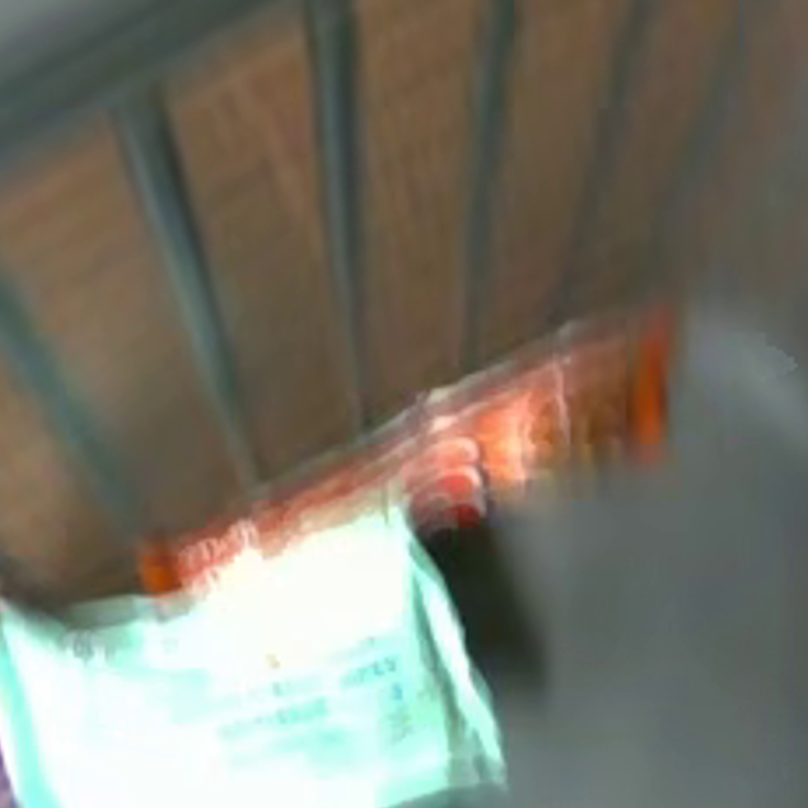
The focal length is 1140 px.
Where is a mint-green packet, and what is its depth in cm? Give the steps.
Location: (285, 687)
Opposite edges: (11, 784), (463, 649)
Span in the image = sqrt((463 - 11)^2 + (784 - 649)^2) = 472 px
Physical span ≈ 12.1 cm
Depth = focal length * physical span / span in the image = 1140 * 12.1 / 472 = 29.2 cm
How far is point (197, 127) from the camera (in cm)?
19.0
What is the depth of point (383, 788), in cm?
29.1
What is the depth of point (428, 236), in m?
0.267
